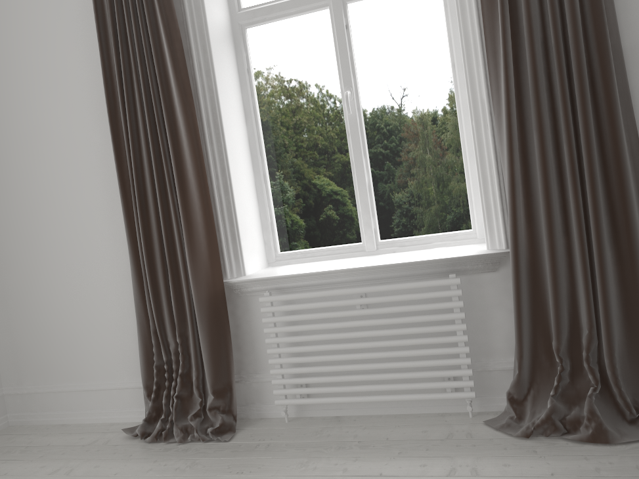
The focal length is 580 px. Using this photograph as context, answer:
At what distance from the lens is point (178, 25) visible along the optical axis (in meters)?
2.60

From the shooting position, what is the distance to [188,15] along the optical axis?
268 cm

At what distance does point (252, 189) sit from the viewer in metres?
2.97

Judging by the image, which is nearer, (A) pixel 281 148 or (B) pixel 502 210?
(B) pixel 502 210

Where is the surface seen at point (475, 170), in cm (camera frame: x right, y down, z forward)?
(72, -32, 270)

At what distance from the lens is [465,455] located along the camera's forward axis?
6.92ft

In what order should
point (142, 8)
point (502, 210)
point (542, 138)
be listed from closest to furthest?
point (542, 138) < point (502, 210) < point (142, 8)

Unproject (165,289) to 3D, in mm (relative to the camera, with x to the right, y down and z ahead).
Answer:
(-716, 231, 2718)

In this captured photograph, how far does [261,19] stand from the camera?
2.93 meters

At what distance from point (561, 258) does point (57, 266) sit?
2431mm

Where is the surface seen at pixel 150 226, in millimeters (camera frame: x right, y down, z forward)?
(-785, -63, 2710)

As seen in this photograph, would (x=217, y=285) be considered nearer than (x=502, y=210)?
No

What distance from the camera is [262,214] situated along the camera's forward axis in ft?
9.94

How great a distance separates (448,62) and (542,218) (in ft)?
3.05

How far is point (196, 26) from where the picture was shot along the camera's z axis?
8.82ft

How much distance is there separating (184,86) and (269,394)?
1.48m

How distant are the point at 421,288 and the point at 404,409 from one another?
0.55m

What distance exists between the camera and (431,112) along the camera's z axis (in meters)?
2.77

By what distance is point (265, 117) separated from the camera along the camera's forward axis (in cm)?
300

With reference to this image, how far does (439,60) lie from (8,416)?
295 cm

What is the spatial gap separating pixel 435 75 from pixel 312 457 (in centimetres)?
179

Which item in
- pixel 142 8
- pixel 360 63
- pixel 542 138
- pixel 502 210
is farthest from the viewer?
pixel 360 63

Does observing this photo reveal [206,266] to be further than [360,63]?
No
